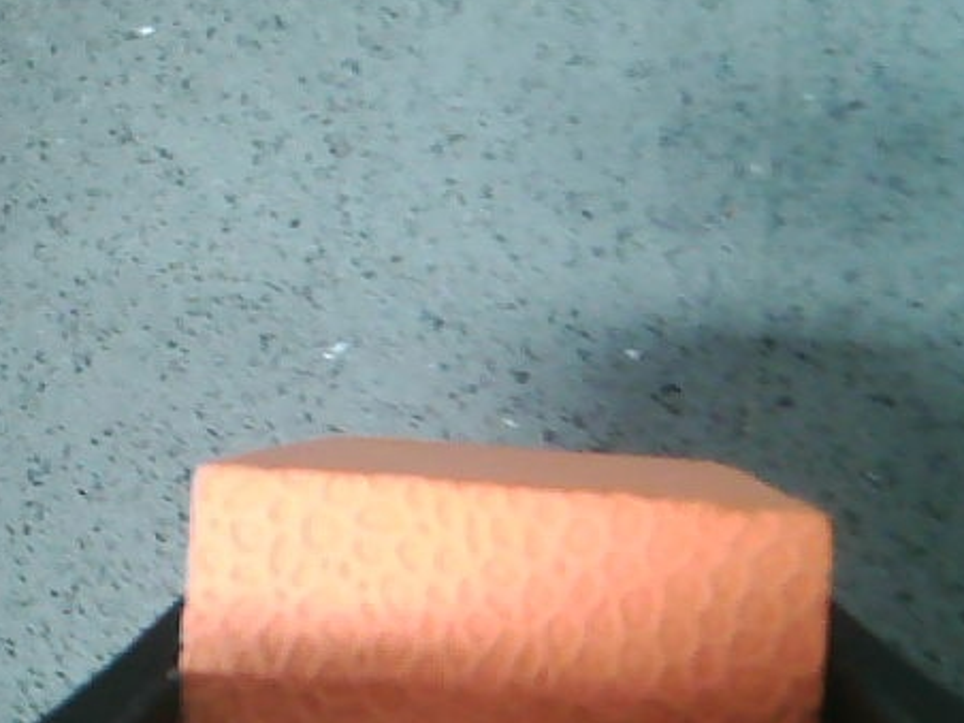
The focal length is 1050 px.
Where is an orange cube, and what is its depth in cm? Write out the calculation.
Location: (493, 677)
Edges: (181, 669), (820, 703)
Apparent span = √((820 − 181)² + (703 − 669)²) = 640 px
True span ≈ 5.7 cm
Depth = focal length × true span / apparent span = 1050 × 5.7 / 640 = 9.4 cm
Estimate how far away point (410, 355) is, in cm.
23.8
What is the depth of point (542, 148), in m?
0.239
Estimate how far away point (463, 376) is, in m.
0.235
